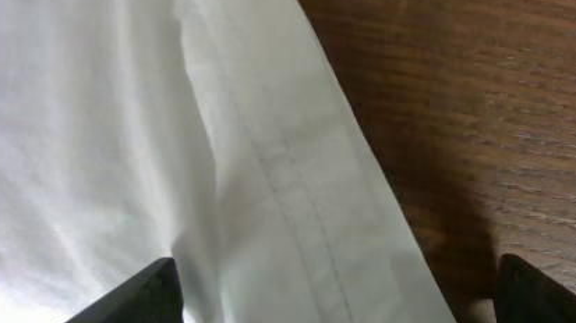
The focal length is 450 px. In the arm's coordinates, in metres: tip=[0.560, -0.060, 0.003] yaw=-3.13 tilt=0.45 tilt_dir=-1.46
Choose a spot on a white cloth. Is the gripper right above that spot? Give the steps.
White cloth: pixel (127, 132)
Spot straight below the gripper: (339, 272)
Gap right in the picture ≈ -0.048 m
Gap up in the picture ≈ 0.031 m
Picture right, in the arm's axes = (cos(yaw), sin(yaw)) = (cos(-3.13), sin(-3.13)) = (-1.000, -0.012)
Picture up, in the arm's axes = (-sin(yaw), cos(yaw)) = (0.012, -1.000)
Move = gap right × picture right + gap up × picture up = -0.048 × (-1.000, -0.012) + 0.031 × (0.012, -1.000) = (0.048, -0.030) m
Target = tip + move = (0.560, -0.060) + (0.048, -0.030) = (0.608, -0.090) m
Distance to move = √(0.048² + (-0.030)²) = 0.057 m
Lined up (within 0.02 m)? 0.057 ≥ 0.02, so no
